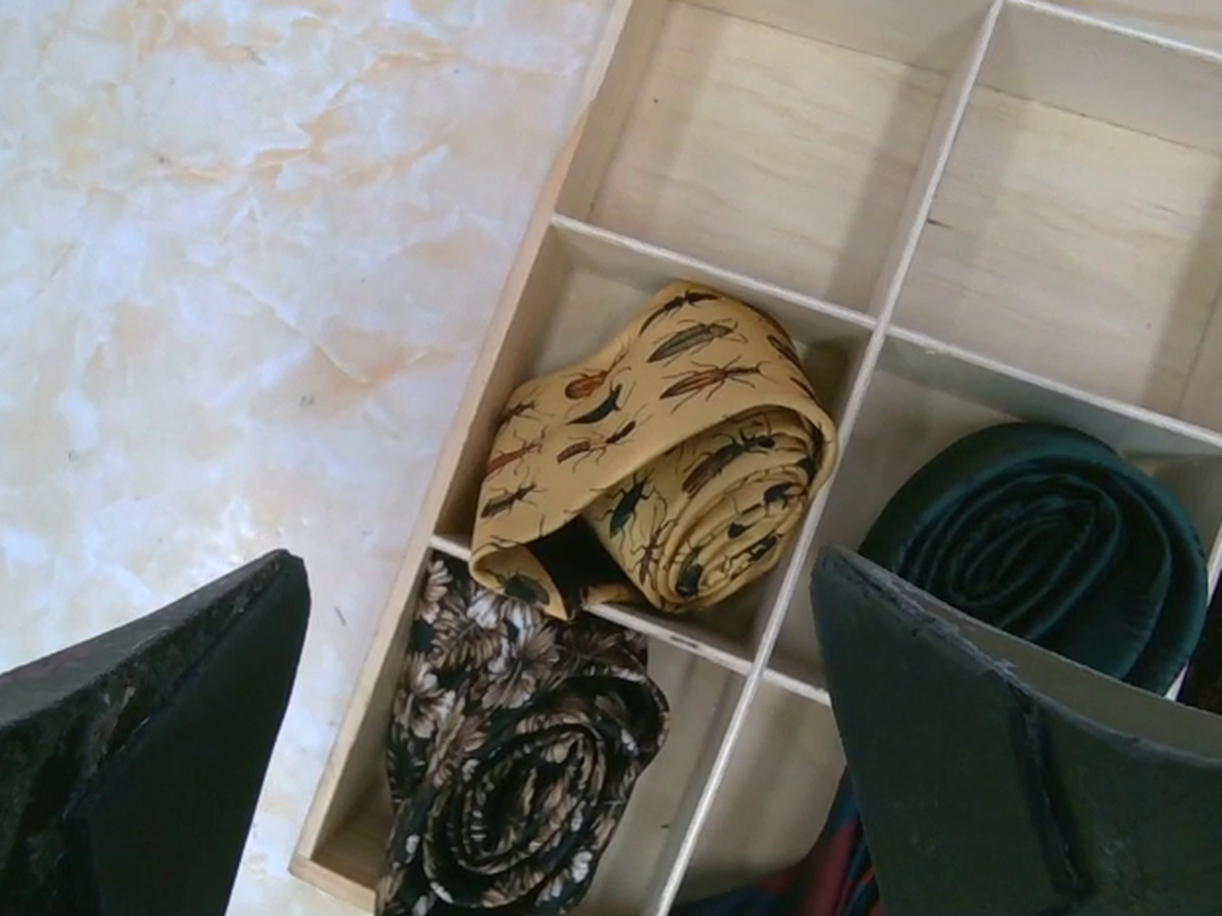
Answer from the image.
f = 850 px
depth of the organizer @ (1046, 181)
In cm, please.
29.6 centimeters
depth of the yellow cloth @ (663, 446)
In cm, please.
22.7 centimeters
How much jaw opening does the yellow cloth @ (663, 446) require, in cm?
10.7 centimeters
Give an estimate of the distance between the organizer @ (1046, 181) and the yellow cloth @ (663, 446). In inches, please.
7.2 inches
